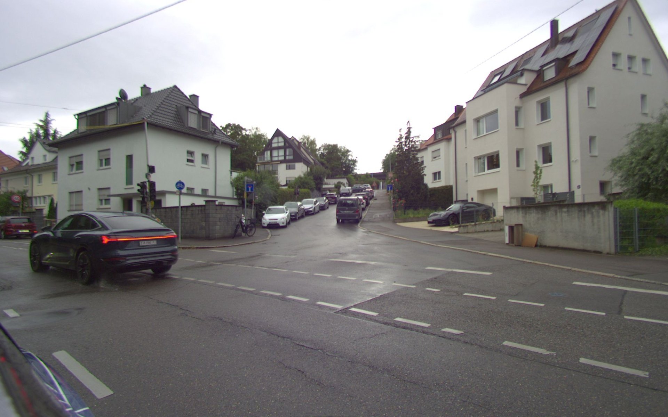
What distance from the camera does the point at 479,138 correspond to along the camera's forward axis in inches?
1086

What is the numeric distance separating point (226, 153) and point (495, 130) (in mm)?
22255

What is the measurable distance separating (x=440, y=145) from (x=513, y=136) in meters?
19.7

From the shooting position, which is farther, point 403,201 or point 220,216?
point 403,201

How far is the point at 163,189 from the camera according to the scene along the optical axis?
998 inches

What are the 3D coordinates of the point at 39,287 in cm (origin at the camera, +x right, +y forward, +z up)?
(-616, 739, -166)

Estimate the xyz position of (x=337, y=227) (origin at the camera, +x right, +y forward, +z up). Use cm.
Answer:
(69, 2737, -151)

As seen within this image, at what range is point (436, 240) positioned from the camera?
15463 mm

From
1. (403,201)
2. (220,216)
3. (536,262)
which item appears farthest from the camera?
(403,201)

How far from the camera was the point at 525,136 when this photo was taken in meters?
25.2

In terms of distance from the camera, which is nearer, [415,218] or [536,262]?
[536,262]

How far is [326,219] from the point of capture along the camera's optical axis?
3131 cm

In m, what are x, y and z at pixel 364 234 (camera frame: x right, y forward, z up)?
(2.06, 20.26, -1.54)

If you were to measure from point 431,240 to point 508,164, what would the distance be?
1305 centimetres

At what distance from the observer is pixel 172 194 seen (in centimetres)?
2218

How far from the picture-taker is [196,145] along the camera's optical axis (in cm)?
2802

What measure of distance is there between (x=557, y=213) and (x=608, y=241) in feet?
6.10

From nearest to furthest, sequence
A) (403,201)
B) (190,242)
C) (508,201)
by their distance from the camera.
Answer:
(190,242) → (508,201) → (403,201)

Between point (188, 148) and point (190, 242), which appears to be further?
point (188, 148)

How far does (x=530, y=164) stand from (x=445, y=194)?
33.3ft

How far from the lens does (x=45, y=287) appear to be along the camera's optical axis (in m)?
7.35

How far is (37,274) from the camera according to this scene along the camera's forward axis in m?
8.87

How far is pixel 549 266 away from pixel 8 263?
52.4 ft
